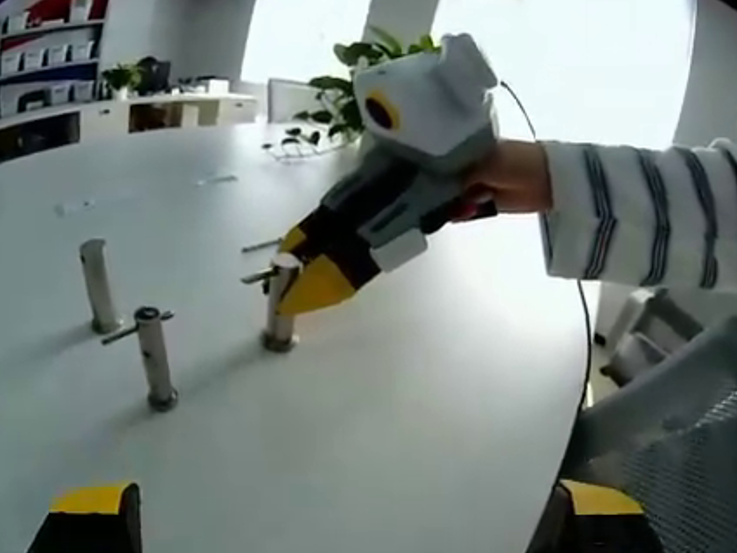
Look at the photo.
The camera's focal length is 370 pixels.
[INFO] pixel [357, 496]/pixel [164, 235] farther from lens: Pixel [164, 235].
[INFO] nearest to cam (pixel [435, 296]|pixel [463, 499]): Pixel [463, 499].
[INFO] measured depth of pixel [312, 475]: 6.6 inches.
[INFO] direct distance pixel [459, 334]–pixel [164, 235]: 12.5 inches.
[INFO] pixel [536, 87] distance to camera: 80.3 inches.
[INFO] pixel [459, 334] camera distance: 12.5 inches.
